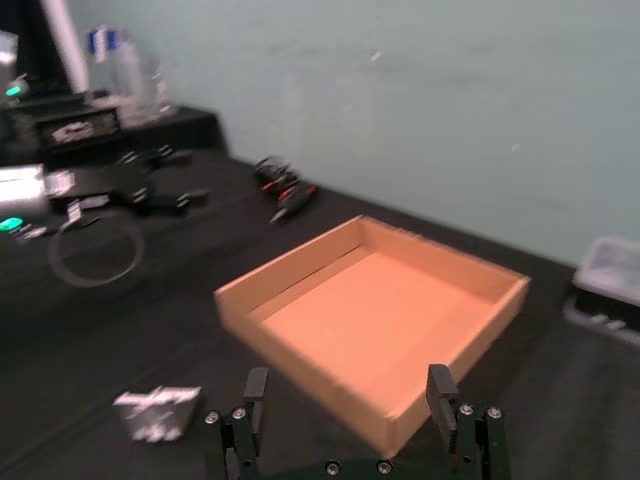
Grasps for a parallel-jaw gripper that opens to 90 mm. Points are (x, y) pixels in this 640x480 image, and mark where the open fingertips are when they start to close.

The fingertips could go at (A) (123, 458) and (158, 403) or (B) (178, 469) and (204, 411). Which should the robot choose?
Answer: A

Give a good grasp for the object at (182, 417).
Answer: [[133, 449], [185, 387]]

